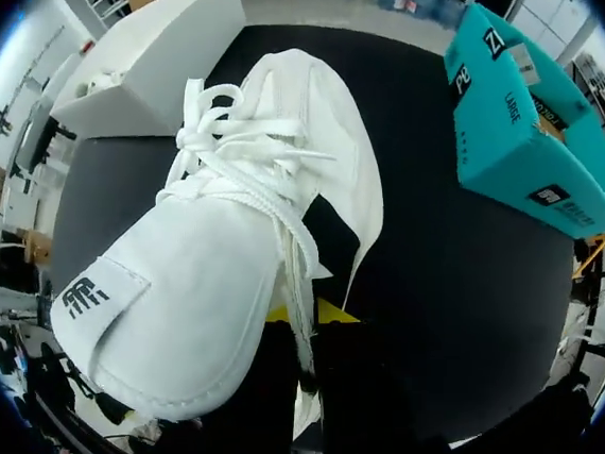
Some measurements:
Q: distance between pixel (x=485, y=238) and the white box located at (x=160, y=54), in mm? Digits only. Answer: 487
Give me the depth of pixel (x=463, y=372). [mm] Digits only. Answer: 196
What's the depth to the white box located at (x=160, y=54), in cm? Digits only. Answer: 17.9
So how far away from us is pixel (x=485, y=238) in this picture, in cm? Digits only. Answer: 22.4
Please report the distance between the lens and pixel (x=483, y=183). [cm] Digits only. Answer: 20.5
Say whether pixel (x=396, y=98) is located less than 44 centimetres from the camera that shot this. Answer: Yep
